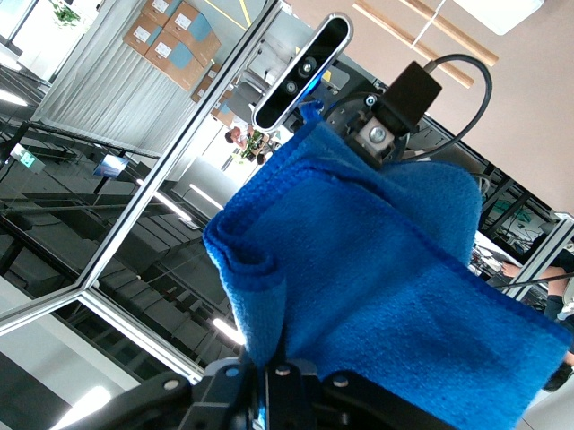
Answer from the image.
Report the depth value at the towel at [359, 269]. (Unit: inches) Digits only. 6.3
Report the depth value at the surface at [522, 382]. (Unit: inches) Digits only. 5.7
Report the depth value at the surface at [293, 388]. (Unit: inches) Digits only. 4.1
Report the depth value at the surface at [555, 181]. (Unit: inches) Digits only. 36.2
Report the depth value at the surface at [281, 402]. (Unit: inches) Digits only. 3.7
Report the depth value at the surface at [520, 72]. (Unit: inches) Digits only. 25.7
